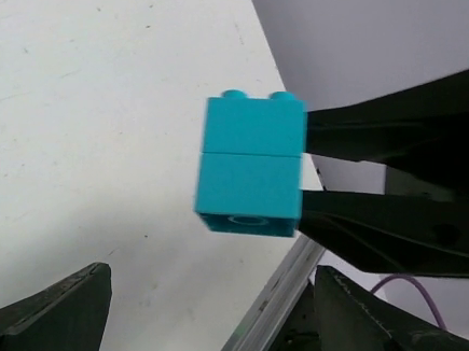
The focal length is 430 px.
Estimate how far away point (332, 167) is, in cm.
65.4
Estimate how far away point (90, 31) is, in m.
0.34
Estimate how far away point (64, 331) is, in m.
0.11
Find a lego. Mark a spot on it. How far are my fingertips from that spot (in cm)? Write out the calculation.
Where the fingertips would meet: pixel (210, 272), depth: about 14.9 cm
Lego: pixel (250, 166), depth: about 13.3 cm
Ahead = object depth - fingertip depth = 13.3 - 14.9 = -1.6 cm
Right of the fingertips: about 1.3 cm
Down from the fingertips: about -3.5 cm
Straight-line distance = sqrt(ahead^2 + right^2 + down^2) = sqrt((-1.6)^2 + 1.3^2 + (-3.5)^2) = 4.1 cm
